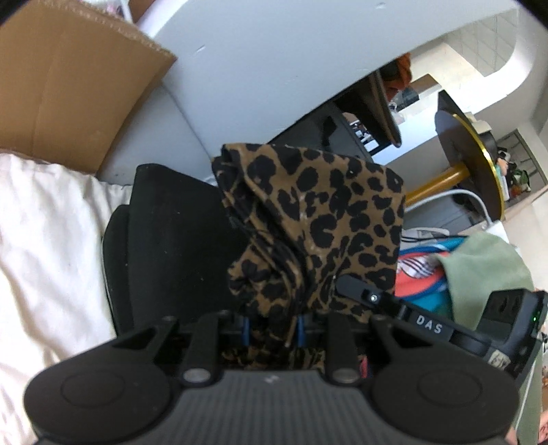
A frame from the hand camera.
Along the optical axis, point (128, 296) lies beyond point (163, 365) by 16.4 cm.
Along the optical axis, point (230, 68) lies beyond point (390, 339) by 17.4 cm.
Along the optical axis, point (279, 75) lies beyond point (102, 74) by 9.5 cm.
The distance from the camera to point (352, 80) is 27.1 cm.
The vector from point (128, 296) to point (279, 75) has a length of 30.5 cm.
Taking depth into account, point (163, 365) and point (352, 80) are 35.0 cm apart.
